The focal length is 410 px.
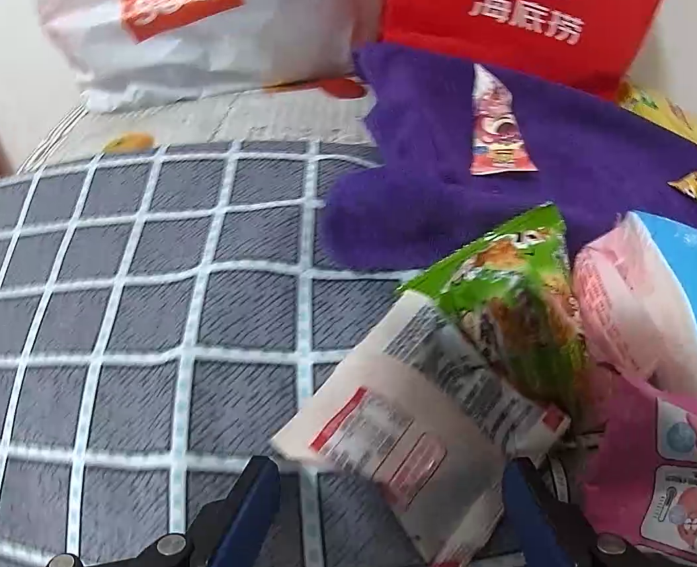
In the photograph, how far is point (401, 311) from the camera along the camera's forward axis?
13.4 centimetres

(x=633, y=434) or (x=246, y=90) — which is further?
(x=246, y=90)

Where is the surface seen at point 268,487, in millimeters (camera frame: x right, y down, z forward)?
(-23, 54, 98)

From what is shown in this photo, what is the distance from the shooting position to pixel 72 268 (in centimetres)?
16.4

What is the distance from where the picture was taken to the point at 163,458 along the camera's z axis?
113 millimetres

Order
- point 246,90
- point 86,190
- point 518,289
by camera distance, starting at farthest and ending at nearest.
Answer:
point 246,90
point 86,190
point 518,289

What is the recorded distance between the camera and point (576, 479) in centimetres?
11.3

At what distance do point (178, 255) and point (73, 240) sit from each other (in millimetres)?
67

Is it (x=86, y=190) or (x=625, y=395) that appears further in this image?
(x=86, y=190)

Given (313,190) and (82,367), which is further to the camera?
(313,190)

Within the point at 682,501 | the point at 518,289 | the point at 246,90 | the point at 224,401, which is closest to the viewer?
the point at 682,501

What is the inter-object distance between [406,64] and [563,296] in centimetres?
21.7

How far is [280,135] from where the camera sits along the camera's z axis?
0.799 feet

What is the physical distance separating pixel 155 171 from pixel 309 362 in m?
0.142

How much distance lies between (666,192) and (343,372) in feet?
1.054

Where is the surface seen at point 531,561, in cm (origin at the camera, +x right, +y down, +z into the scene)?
(4.2, 6.4, 7.2)

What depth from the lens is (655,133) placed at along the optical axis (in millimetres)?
295

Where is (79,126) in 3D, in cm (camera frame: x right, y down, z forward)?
(-22.9, -14.5, 27.3)

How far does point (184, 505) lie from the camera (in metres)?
0.104

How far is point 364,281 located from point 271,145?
0.105m

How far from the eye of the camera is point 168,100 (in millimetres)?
291

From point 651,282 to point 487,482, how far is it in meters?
0.093

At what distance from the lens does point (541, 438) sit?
4.38 inches
